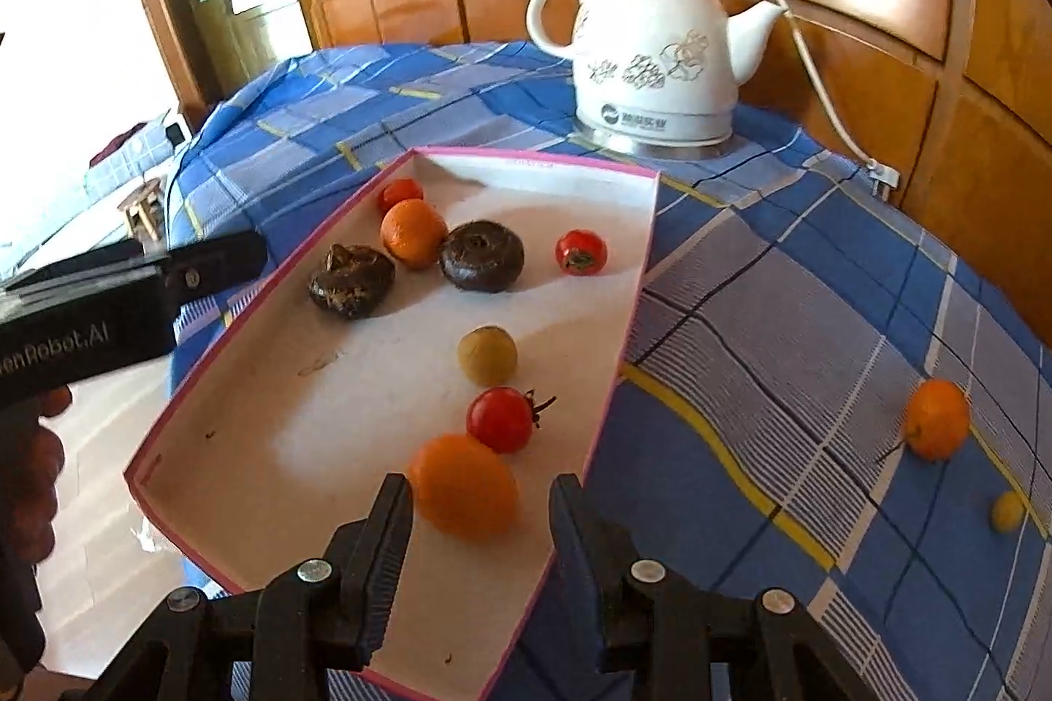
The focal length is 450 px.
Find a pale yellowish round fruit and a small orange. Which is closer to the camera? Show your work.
Pale yellowish round fruit: pixel (487, 352), depth ≈ 18.6 cm
Small orange: pixel (462, 487), depth ≈ 14.2 cm
Comparison: 14.2 < 18.6
Closer to the camera: small orange
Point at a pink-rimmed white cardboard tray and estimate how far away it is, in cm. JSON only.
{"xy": [276, 444], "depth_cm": 19.5}
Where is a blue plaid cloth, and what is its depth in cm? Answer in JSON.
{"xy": [795, 309], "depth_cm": 20.8}
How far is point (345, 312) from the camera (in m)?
0.230
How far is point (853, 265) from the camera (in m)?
0.224
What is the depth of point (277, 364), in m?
0.228
